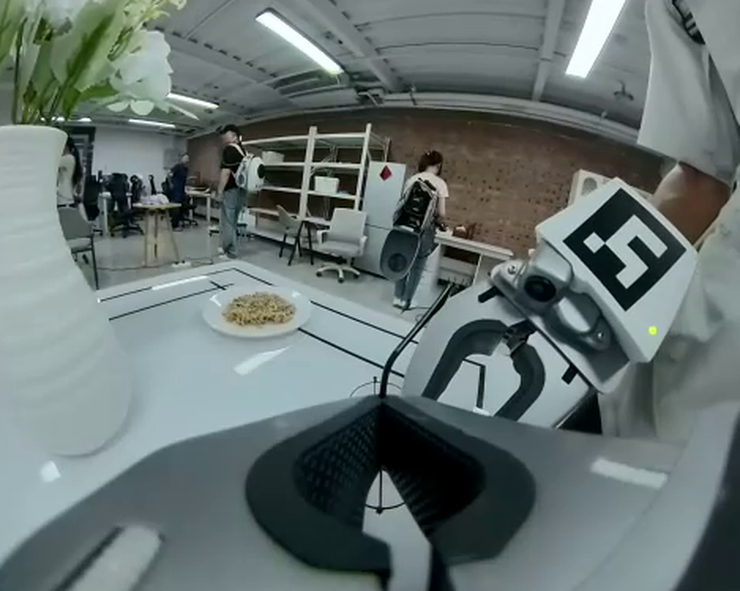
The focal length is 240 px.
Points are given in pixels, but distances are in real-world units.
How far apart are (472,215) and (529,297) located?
11.326ft

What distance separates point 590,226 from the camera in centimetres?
9.8

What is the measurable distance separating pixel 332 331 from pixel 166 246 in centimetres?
375.4

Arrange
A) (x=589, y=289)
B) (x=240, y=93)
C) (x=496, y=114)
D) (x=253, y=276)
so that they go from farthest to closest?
1. (x=240, y=93)
2. (x=496, y=114)
3. (x=253, y=276)
4. (x=589, y=289)

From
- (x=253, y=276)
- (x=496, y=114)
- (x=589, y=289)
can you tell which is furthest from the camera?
(x=496, y=114)

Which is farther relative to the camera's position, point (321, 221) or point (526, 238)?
point (321, 221)

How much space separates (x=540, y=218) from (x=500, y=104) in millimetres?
1599

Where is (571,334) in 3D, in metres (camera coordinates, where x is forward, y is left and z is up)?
(0.109, -0.114, -0.024)

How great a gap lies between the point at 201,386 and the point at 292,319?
14.7 cm

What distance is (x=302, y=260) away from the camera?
11.364 ft

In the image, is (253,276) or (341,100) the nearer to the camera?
(253,276)

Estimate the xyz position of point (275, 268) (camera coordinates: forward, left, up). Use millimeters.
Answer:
(2960, 1233, 340)

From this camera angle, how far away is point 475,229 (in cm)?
311.4

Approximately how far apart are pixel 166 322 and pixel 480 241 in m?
3.509

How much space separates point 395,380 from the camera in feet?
0.827

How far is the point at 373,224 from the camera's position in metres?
3.126

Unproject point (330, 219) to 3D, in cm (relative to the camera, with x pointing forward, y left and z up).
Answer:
(366.8, 64.1, 121.7)

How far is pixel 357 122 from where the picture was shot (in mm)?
3360

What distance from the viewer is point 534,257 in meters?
0.115

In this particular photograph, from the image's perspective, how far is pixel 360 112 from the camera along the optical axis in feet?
10.799

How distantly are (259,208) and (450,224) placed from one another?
3.616 m

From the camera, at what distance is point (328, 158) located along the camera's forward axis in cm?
359.5
